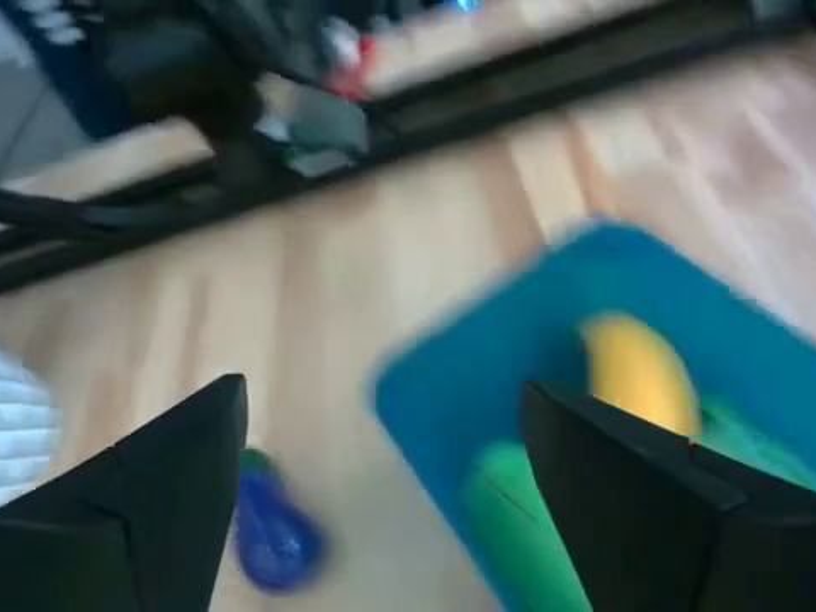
**Question:** how much to nudge the hand left or right for the teal-blue tub at <808, 400>
[mm]
**Answer:** right by 143

**Question:** Depth reading at the teal-blue tub at <808, 400>? [mm] Just the number.
**Answer:** 182

